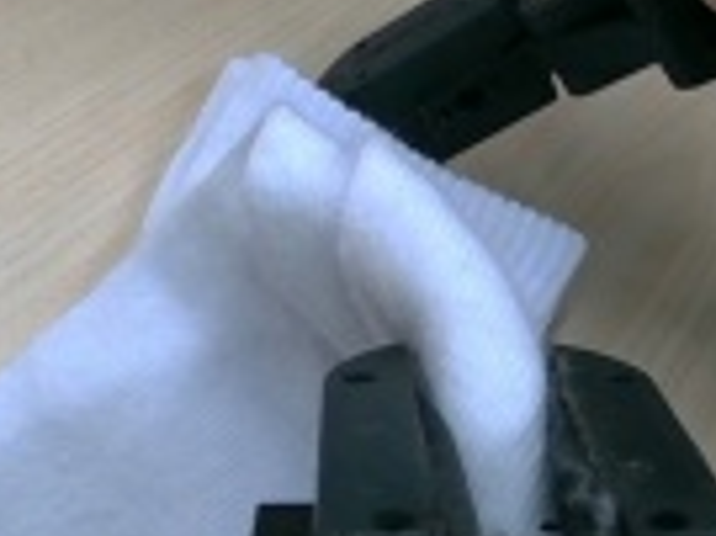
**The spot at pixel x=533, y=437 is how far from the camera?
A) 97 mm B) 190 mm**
A)

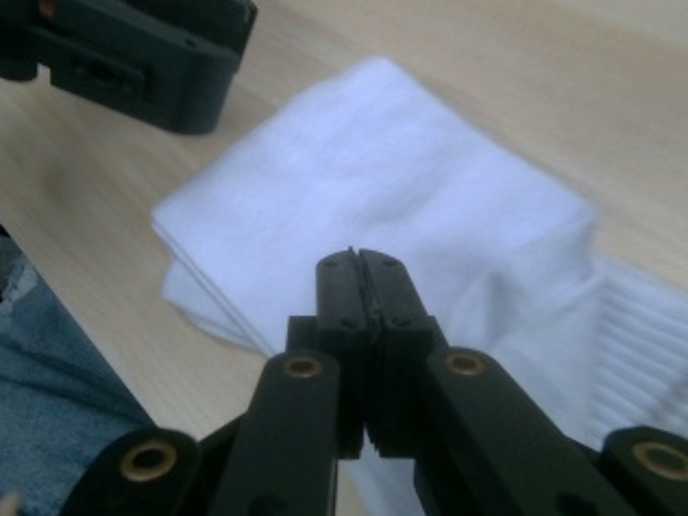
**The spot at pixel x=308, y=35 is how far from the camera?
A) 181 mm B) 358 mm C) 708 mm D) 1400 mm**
A)

